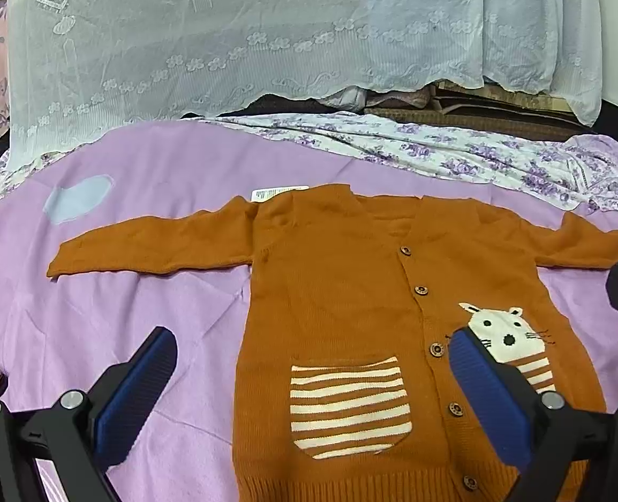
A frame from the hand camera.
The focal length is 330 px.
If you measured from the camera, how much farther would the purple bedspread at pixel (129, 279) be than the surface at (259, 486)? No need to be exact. Approximately 0.16 m.
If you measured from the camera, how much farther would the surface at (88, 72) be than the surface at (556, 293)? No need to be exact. Approximately 0.42 m.
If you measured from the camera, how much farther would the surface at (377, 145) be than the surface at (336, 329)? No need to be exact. Approximately 0.32 m.
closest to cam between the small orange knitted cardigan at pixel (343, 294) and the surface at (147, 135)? The small orange knitted cardigan at pixel (343, 294).
